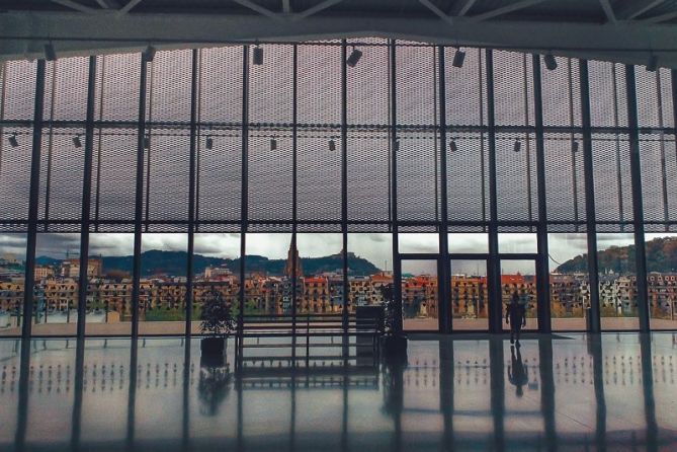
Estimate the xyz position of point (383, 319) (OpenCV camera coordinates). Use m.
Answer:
(0.72, 1.51, 9.12)

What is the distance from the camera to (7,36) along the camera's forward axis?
8.35 m

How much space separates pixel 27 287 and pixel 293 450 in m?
9.20

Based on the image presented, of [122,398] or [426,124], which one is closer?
[122,398]

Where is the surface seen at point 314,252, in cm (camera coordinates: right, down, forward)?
(-50, 55, 1157)

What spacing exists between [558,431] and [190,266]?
27.8 ft

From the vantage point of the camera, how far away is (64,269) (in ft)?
36.6

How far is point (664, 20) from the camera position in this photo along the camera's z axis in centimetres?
862

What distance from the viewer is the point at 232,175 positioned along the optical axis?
11.5m

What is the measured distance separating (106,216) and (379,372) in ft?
22.8

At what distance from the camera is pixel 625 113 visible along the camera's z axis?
40.5ft

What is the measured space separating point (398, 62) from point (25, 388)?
922 centimetres

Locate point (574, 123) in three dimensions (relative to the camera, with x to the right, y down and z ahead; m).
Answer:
(5.10, -2.22, 12.21)

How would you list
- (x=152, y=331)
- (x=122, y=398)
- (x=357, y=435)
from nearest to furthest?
(x=357, y=435)
(x=122, y=398)
(x=152, y=331)

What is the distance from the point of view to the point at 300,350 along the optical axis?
9086 mm

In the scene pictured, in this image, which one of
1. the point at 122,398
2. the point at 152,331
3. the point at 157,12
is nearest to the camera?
the point at 122,398

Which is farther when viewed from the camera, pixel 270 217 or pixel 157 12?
pixel 270 217

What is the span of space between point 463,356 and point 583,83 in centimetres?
722

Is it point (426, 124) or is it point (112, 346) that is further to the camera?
point (426, 124)

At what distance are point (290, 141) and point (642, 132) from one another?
763 cm

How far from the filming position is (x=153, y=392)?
573 cm

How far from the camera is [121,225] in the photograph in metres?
11.3

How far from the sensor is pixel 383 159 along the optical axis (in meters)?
11.8
